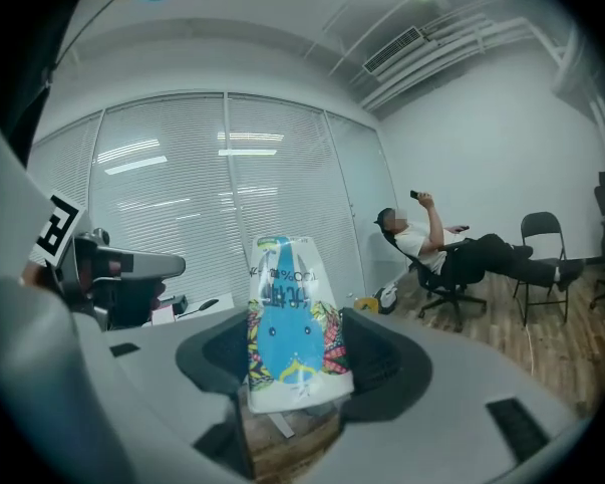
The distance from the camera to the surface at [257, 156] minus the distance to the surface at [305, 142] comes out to -0.2 meters.
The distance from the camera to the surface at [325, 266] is 1.3 meters.
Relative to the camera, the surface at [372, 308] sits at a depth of 1.2 meters.
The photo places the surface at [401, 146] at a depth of 1.7 meters.
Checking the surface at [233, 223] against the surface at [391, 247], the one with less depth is the surface at [233, 223].
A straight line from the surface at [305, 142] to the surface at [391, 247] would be 1.6 meters long.
